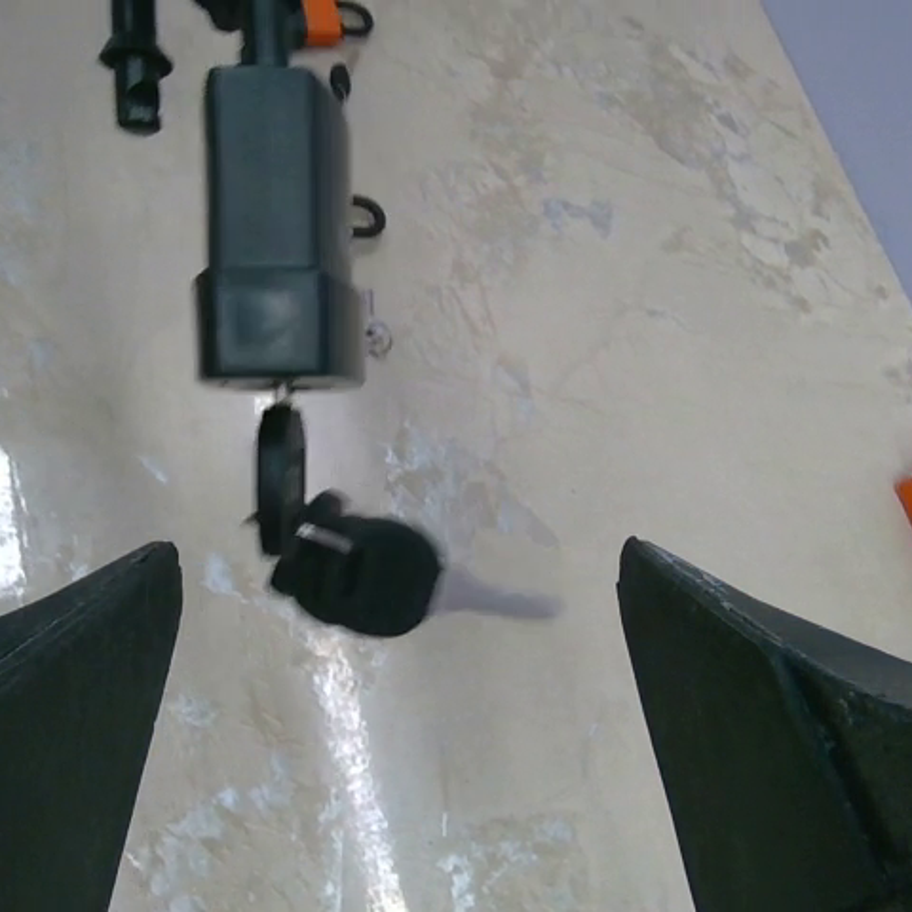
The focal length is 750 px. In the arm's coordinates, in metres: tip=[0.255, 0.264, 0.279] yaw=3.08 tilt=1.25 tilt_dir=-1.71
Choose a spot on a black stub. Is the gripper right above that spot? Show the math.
Black stub: at (280, 437)
Spot straight below the gripper: (284, 676)
Offset right in the image: about -0.026 m
Offset up in the image: about 0.013 m
Image right, in the arm's axes = (cos(yaw), sin(yaw)) = (cos(3.08), sin(3.08)) = (-0.998, 0.062)
Image up, in the arm's axes = (-sin(yaw), cos(yaw)) = (-0.062, -0.998)
Move = offset right * image right + offset up * image up = -0.026 * (-0.998, 0.062) + 0.013 * (-0.062, -0.998) = (0.025, -0.015) m
New position = tip + move = (0.255, 0.264) + (0.025, -0.015) = (0.280, 0.249) m
Length of the move = sqrt(0.025^2 + (-0.015)^2) = 0.029 m
Lined up (within 0.02 m)? 0.029 >= 0.02, so no
